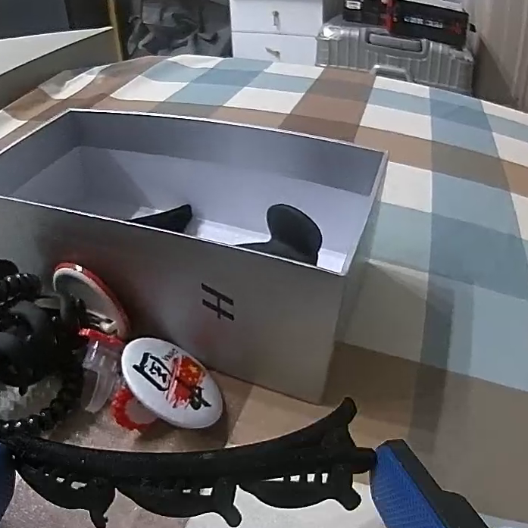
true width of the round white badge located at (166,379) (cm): 4.2
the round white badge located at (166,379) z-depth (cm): 16.5
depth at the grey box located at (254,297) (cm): 15.7
